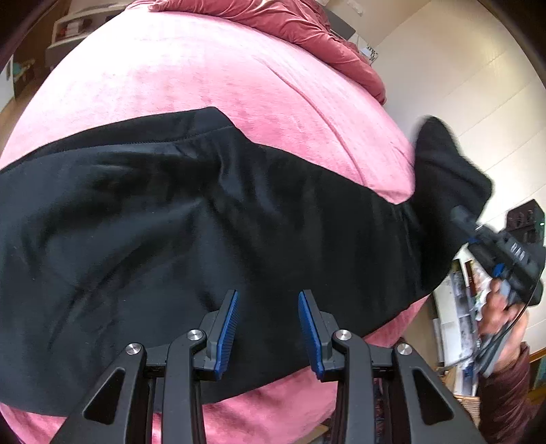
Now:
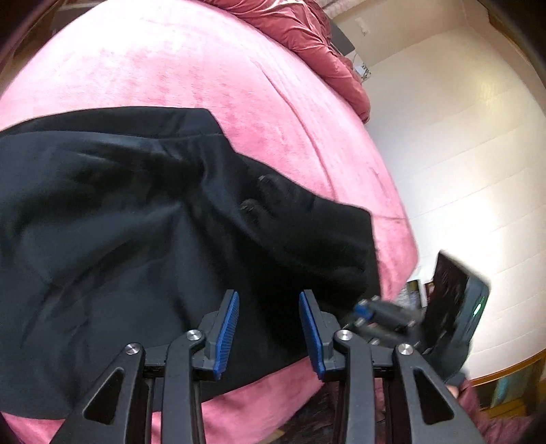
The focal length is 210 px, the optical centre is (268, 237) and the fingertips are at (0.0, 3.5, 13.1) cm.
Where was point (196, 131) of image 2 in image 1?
[207, 129]
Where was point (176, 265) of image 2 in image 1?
[200, 259]
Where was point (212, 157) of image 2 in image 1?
[227, 150]
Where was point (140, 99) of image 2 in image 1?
[149, 110]
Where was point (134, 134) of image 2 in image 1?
[146, 141]
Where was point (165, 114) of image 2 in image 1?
[174, 118]
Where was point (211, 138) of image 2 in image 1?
[222, 132]
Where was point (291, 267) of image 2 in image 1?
[322, 250]
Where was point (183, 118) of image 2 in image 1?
[192, 119]
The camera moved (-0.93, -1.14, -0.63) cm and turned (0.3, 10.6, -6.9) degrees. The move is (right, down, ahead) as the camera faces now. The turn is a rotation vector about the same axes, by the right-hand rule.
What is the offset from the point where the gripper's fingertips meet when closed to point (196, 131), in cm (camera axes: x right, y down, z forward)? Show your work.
Match in image 1: (207, 129)
Lens distortion: too large to triangulate
Depth ≈ 18.1 cm
Right of the camera ≈ -7.2 cm
Down from the camera ≈ -10.5 cm
From the fingertips = (right, down, depth) - fingertips = (-7.2, -10.5, 18.1) - (0.0, 3.5, 13.1) = (-7.2, -14.0, 5.0) cm
Between the fingers? no
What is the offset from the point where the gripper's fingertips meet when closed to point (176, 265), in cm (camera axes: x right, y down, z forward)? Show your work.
Match in image 1: (200, 259)
Lens distortion: too large to triangulate
Depth ≈ 14.3 cm
Right of the camera ≈ -6.8 cm
Down from the camera ≈ 2.1 cm
From the fingertips = (right, down, depth) - fingertips = (-6.8, 2.1, 14.3) - (0.0, 3.5, 13.1) = (-6.8, -1.4, 1.2) cm
Between the fingers? no
